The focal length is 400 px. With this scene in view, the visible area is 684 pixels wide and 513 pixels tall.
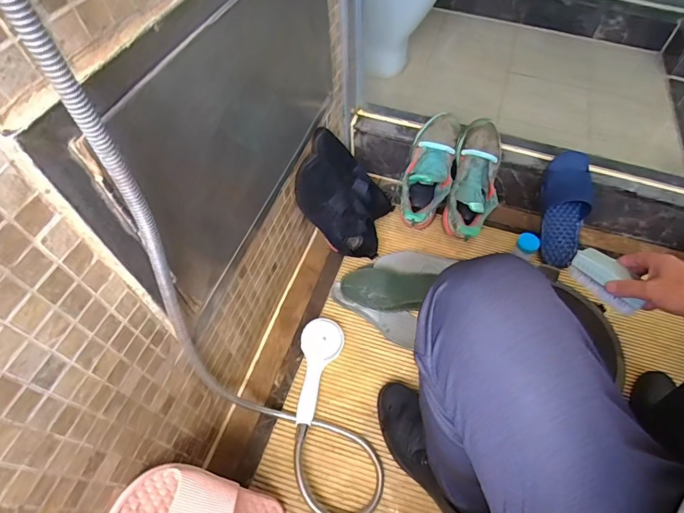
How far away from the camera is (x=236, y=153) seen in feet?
2.059

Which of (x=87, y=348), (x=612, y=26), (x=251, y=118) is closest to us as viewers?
(x=87, y=348)

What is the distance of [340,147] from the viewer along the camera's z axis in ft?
2.970

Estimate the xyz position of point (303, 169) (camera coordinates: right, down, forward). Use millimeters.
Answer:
(-70, -166, 779)

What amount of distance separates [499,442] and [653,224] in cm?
98.1

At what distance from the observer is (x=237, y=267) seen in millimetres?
662

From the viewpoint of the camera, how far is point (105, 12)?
339 millimetres

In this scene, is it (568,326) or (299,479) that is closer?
(568,326)

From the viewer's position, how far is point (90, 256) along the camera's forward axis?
0.383 meters

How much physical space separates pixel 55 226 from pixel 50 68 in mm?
135

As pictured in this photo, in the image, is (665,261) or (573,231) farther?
(573,231)

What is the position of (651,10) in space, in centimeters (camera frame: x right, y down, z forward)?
(169.1, -134.4, 201.8)

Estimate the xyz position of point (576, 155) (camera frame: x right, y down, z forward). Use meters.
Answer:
(0.587, -0.254, 0.946)

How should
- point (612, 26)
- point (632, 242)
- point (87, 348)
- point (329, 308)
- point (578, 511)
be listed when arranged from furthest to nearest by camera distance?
point (612, 26) > point (632, 242) > point (329, 308) > point (87, 348) > point (578, 511)

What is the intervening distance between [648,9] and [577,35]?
67.6cm

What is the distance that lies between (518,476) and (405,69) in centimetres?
139.6

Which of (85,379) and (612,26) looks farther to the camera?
(612,26)

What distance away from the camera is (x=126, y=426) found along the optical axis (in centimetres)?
49.8

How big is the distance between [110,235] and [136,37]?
6.86 inches

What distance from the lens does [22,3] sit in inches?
9.04

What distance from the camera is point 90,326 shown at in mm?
406

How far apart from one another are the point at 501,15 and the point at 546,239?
156.1 centimetres

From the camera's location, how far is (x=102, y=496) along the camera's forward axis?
49.0 centimetres
